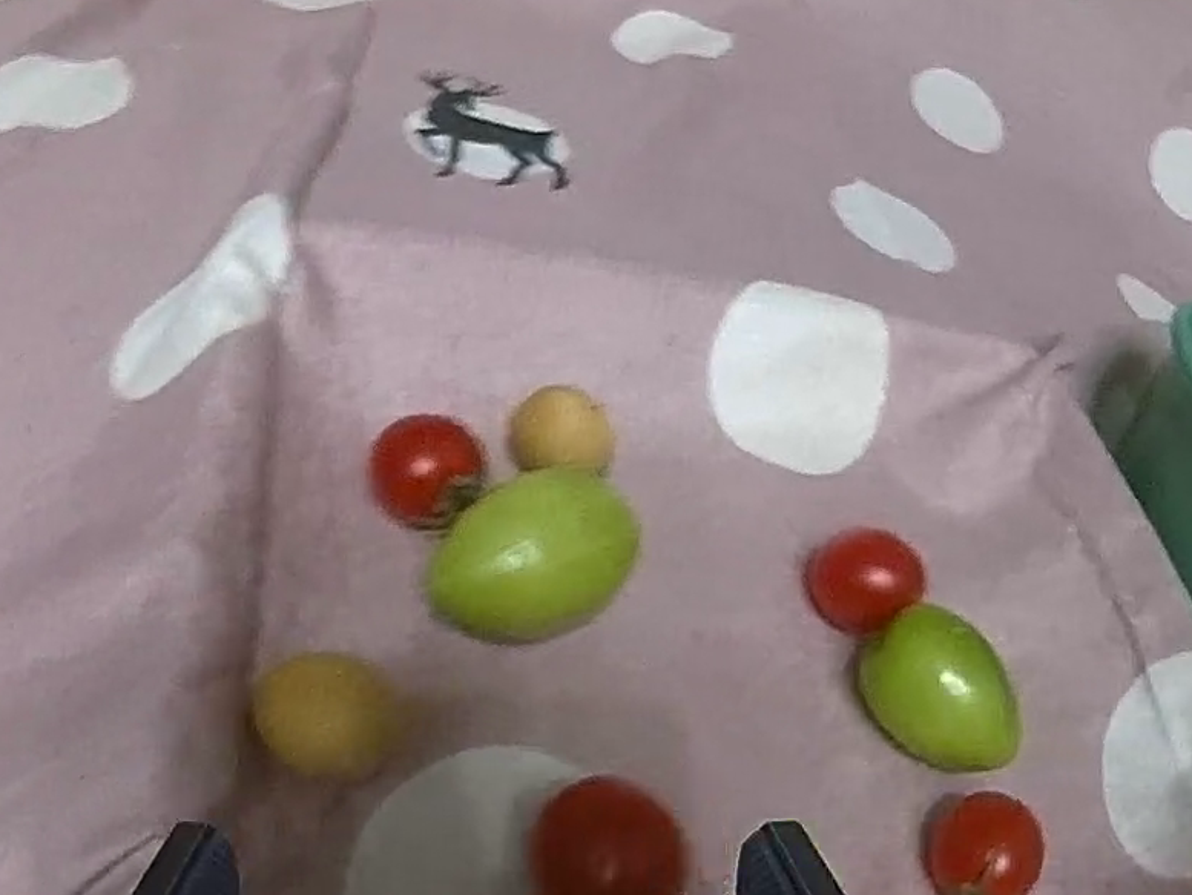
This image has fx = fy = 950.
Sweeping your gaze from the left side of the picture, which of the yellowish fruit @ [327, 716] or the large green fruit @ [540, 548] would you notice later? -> the large green fruit
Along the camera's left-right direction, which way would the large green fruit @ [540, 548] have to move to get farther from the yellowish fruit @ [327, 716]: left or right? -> right
